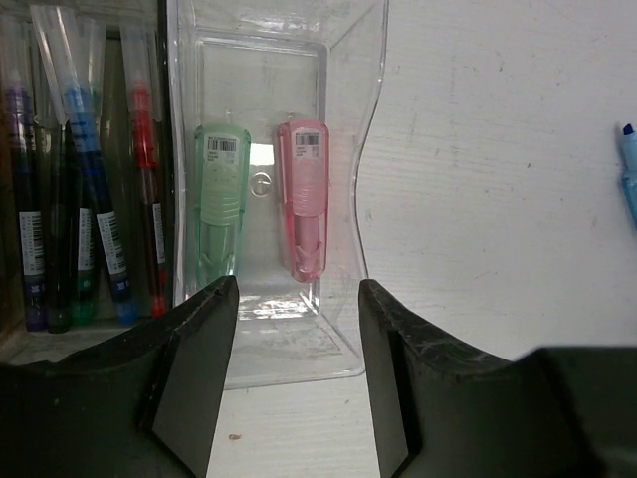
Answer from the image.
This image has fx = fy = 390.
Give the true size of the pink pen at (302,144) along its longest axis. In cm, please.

close to 8.5 cm

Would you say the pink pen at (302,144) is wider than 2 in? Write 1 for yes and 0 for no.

0

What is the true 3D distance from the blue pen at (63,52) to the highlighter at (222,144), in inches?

~2.9 in

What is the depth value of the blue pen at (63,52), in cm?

Its depth is about 15.8 cm.

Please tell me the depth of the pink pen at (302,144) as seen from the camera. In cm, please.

19.6 cm, roughly.

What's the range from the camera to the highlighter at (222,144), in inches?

Approximately 7.3 in.

